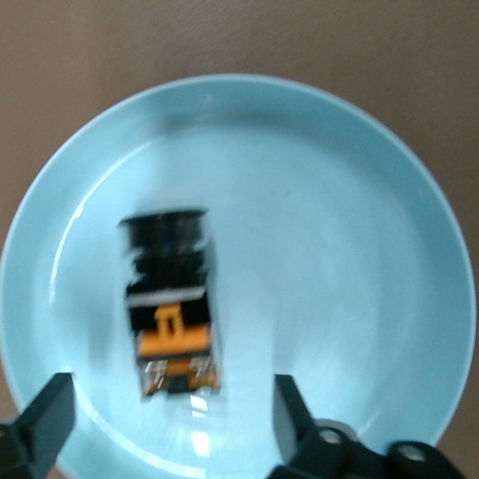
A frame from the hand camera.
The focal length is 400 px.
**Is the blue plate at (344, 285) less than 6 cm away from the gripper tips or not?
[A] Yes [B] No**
[B] No

